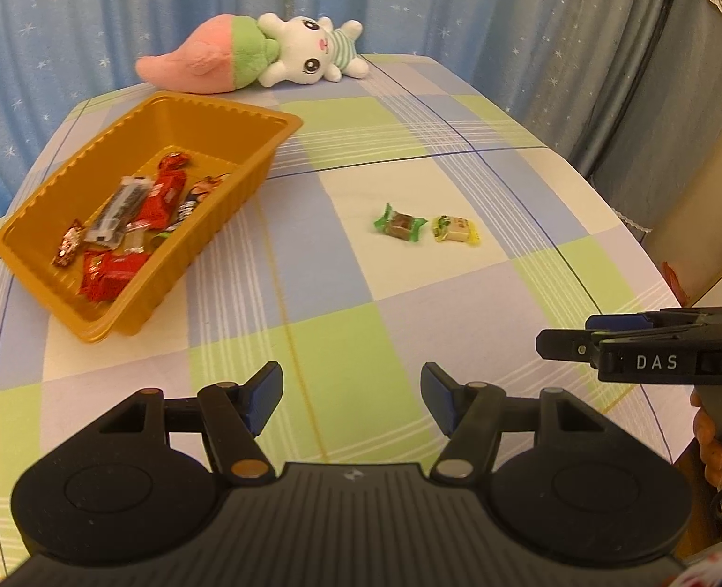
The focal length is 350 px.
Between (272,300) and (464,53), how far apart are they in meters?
0.922

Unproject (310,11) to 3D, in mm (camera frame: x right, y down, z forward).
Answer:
(-102, -594, 555)

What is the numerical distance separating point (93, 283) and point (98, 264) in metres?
0.018

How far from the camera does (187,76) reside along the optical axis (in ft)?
1.317

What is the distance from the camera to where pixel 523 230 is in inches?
13.58

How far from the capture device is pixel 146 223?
0.275 meters

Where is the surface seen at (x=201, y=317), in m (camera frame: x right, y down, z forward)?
(-0.122, 0.019, 0.249)

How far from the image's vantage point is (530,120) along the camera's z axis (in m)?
1.095

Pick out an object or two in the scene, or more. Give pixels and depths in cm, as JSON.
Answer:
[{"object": "orange tray", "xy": [249, 193], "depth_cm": 31.4}]

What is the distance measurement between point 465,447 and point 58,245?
0.390 meters

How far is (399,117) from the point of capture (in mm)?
451

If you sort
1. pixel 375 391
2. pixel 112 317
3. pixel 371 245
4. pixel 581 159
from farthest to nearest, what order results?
pixel 581 159
pixel 371 245
pixel 375 391
pixel 112 317

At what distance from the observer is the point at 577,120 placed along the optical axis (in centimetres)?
100.8

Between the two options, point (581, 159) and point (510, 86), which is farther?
point (581, 159)

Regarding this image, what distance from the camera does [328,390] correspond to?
0.230m

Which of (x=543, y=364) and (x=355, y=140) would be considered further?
(x=355, y=140)

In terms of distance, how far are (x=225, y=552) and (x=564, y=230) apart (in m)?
0.423

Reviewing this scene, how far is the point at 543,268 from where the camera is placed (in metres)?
0.317
